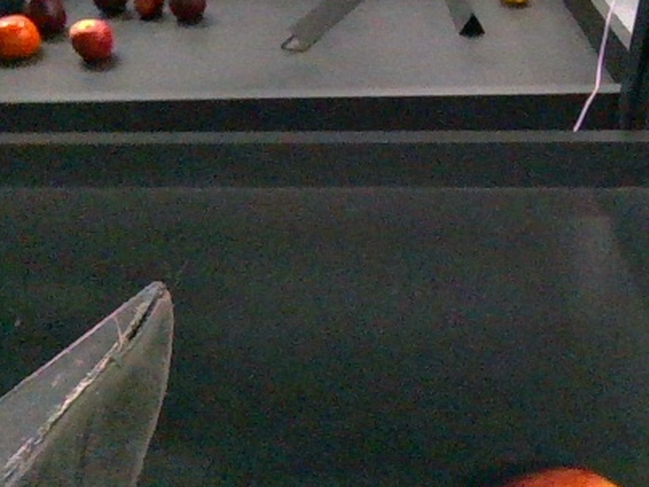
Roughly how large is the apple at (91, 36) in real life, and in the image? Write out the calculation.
True size ≈ 7.2 cm
Opposite edges: (91, 20), (91, 61)
Size in pixels = 61 - 20 = 41 px
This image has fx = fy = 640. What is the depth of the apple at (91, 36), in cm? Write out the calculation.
Depth = focal length × true size / size in pixels = 640 × 7.2 / 41 = 112.4 cm
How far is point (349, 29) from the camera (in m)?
1.212
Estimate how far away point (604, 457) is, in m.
0.492
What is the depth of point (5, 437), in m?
0.067
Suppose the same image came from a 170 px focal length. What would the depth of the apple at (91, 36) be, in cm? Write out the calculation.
Depth = focal length × true size / size in pixels = 170 × 7.2 / 41 = 29.9 cm
